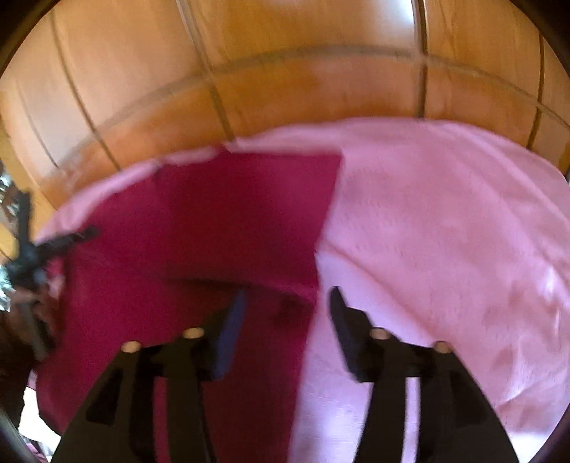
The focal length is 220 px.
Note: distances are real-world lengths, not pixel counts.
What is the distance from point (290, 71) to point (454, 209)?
32.5 cm

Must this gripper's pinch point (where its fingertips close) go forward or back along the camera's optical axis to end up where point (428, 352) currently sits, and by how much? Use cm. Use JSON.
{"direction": "back", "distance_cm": 6.7}

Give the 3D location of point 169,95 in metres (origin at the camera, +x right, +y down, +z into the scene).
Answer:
(-0.225, -0.280, 0.326)

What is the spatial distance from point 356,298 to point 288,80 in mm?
356

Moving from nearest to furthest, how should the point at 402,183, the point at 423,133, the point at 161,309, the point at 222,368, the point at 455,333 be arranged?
1. the point at 222,368
2. the point at 455,333
3. the point at 161,309
4. the point at 402,183
5. the point at 423,133

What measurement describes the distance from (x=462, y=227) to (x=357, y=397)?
0.19 metres

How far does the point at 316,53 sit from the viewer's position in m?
0.26

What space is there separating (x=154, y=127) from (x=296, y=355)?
501 mm

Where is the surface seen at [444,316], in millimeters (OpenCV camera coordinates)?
(127, 62, 132)

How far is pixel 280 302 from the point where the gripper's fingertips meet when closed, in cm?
2.5

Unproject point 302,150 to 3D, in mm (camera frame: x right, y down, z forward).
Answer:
(28, -127, 302)

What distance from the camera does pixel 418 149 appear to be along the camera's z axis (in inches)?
10.12

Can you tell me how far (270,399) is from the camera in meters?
0.11

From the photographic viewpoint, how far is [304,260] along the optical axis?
179 mm

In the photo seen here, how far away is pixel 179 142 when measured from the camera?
1.356ft

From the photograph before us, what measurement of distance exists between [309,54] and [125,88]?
15.04 inches

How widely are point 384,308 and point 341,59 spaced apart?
368 mm

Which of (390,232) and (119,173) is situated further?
(119,173)

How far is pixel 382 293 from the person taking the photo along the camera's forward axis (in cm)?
15.7

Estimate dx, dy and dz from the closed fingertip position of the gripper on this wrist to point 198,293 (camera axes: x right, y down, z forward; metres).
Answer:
(-0.070, 0.008, 0.038)

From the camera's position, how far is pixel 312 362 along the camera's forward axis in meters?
0.13

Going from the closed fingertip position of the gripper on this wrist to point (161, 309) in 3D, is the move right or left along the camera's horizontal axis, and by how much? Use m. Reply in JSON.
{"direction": "left", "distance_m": 0.108}

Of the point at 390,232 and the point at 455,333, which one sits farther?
the point at 390,232

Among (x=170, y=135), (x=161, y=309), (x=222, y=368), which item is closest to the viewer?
(x=222, y=368)

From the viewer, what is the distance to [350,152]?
0.899ft

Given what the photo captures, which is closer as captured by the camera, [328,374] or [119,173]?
[328,374]

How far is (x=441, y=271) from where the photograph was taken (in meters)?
0.15
